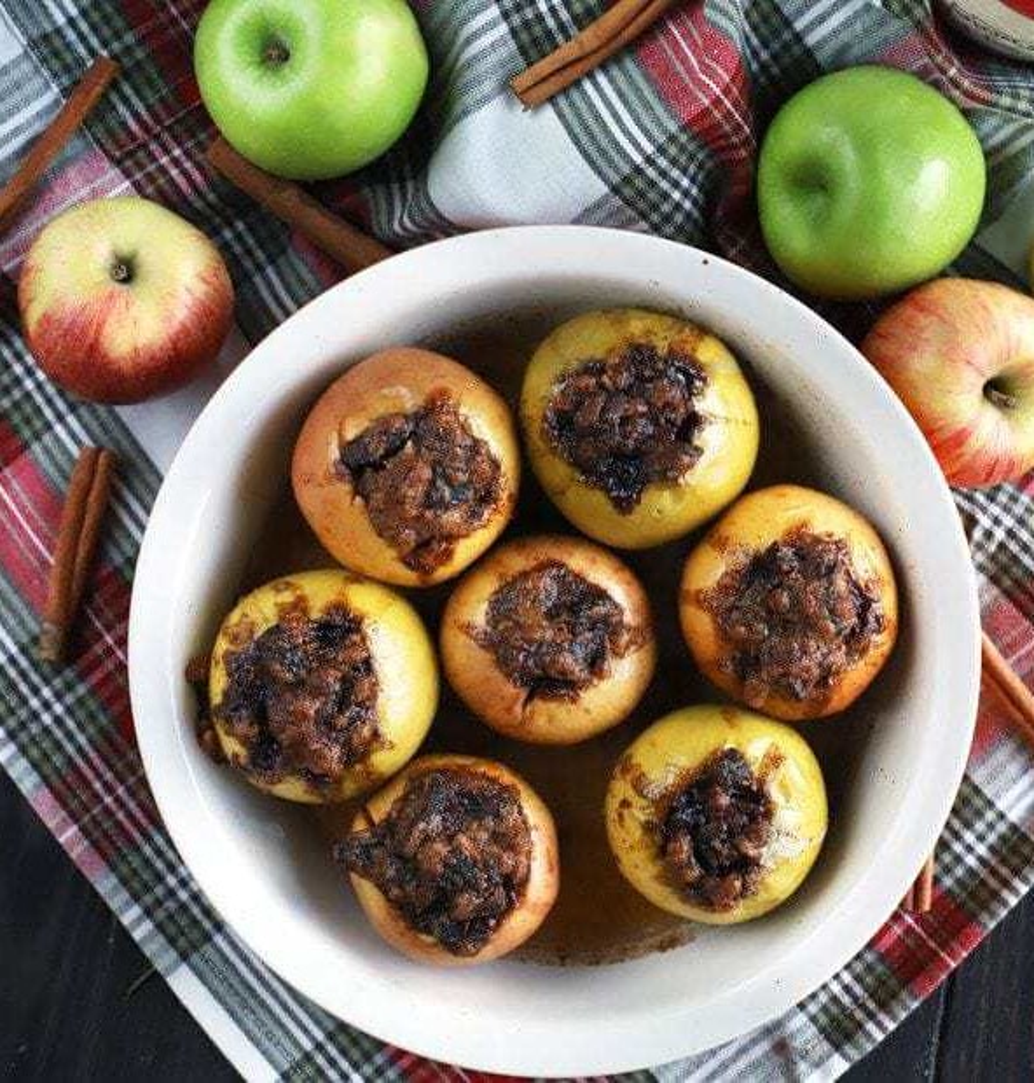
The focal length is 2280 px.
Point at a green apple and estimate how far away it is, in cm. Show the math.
Position in the image: (868, 184)
Opposite edges: (793, 280), (938, 95)
Span in the image = sqrt((938 - 793)^2 + (280 - 95)^2) = 235 px
Actual span: about 7.6 cm
Distance from the camera = focal length * actual span / span in the image = 2280 * 7.6 / 235 = 73.7 cm
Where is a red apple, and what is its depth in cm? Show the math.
Position in the image: (123, 299)
Opposite edges: (18, 289), (233, 310)
Span in the image = sqrt((233 - 18)^2 + (310 - 289)^2) = 216 px
Actual span: about 7.2 cm
Distance from the camera = focal length * actual span / span in the image = 2280 * 7.2 / 216 = 76.0 cm
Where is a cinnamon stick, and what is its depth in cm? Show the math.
Position in the image: (75, 547)
Opposite edges: (48, 661), (98, 448)
Span in the image = sqrt((98 - 48)^2 + (661 - 448)^2) = 219 px
Actual span: about 7.5 cm
Distance from the camera = focal length * actual span / span in the image = 2280 * 7.5 / 219 = 78.1 cm
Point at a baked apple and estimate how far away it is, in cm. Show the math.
Position in the image: (638, 425)
Opposite edges: (551, 334), (718, 509)
Span in the image = sqrt((718 - 551)^2 + (509 - 334)^2) = 242 px
Actual span: about 7.5 cm
Distance from the camera = focal length * actual span / span in the image = 2280 * 7.5 / 242 = 70.7 cm
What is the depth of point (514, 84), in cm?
73.9
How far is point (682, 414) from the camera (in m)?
0.699
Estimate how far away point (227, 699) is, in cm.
70.7
